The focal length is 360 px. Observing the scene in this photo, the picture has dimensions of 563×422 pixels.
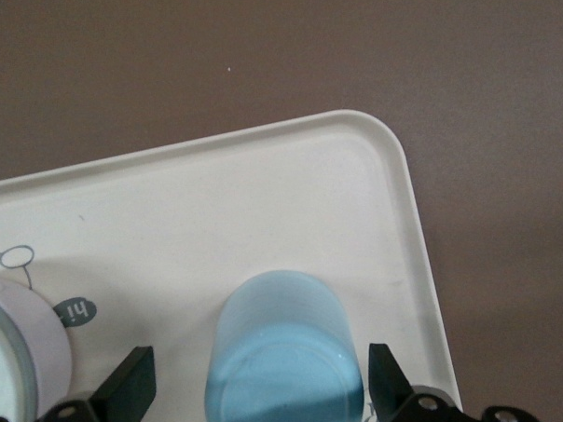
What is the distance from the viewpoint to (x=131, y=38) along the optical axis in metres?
0.213

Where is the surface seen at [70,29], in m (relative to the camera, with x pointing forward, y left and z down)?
(0.212, 0.123, -0.106)

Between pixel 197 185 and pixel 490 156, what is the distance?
175 mm

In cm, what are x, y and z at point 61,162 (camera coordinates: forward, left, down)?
(20.8, 12.6, -2.8)

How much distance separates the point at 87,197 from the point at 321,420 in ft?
0.558

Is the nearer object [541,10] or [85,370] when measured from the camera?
[85,370]

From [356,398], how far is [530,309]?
15.0 cm

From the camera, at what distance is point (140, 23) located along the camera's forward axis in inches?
8.40

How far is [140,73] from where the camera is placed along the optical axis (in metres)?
0.212

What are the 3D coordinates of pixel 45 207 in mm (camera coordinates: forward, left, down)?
(205, 134, -2)

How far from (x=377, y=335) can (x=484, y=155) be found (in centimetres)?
12.5

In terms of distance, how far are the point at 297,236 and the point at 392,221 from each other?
0.182ft

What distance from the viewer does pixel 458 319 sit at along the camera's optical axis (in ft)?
0.681

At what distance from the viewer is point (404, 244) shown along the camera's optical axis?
20.7 centimetres

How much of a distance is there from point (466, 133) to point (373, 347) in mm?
144

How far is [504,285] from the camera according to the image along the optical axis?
0.210 metres

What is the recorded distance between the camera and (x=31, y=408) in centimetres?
14.9

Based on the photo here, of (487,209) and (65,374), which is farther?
(487,209)

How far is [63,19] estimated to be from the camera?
8.37 inches

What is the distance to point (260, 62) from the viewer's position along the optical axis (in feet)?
0.701
